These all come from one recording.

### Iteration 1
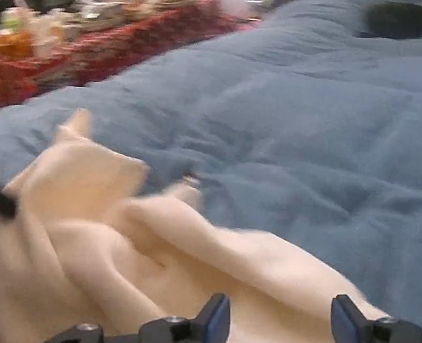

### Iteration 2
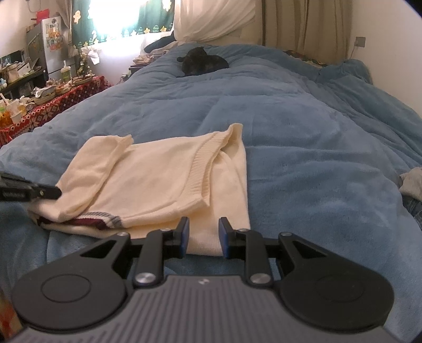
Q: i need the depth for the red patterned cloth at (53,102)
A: about 953 millimeters
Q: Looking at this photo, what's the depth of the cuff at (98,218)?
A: about 179 millimeters
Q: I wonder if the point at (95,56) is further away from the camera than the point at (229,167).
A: yes
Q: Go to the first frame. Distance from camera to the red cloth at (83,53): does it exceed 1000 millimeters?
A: yes
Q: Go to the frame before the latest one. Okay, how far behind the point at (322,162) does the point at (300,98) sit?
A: about 171 millimeters
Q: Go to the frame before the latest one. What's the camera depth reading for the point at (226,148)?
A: about 550 millimeters
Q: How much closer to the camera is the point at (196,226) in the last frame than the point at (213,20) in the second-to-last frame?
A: 1606 millimeters
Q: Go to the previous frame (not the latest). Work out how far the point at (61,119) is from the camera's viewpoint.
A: about 590 millimeters
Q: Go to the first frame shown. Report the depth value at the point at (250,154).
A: about 524 millimeters
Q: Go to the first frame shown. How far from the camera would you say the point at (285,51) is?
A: about 882 millimeters
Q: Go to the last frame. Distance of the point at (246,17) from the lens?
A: about 1247 millimeters
